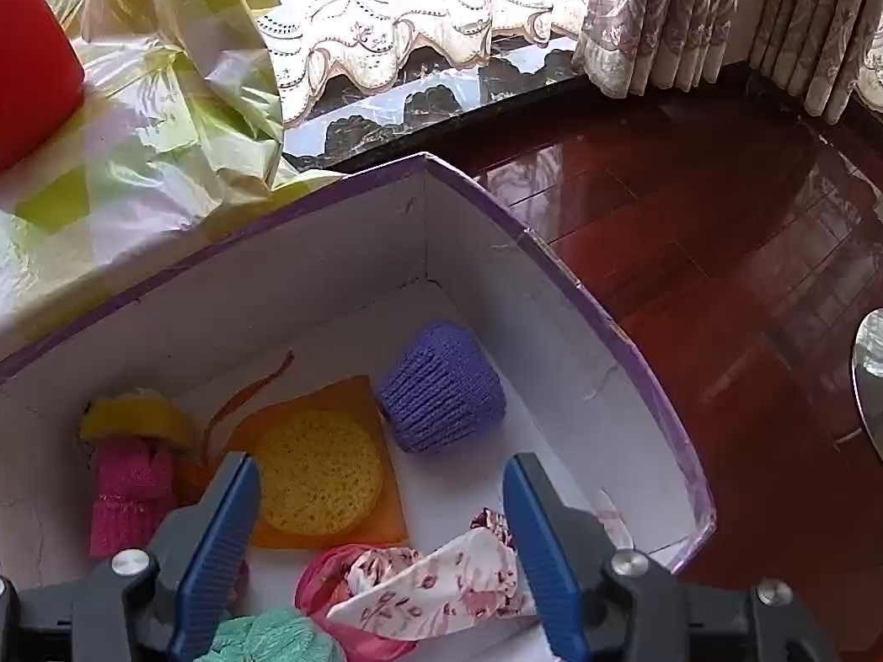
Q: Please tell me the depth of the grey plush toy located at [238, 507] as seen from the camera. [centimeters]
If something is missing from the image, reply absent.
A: absent
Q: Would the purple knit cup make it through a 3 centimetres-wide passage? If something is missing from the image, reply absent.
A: no
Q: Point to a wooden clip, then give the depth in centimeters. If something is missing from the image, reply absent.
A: absent
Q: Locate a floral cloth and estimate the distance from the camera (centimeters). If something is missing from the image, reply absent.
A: [443, 586], 22 centimetres
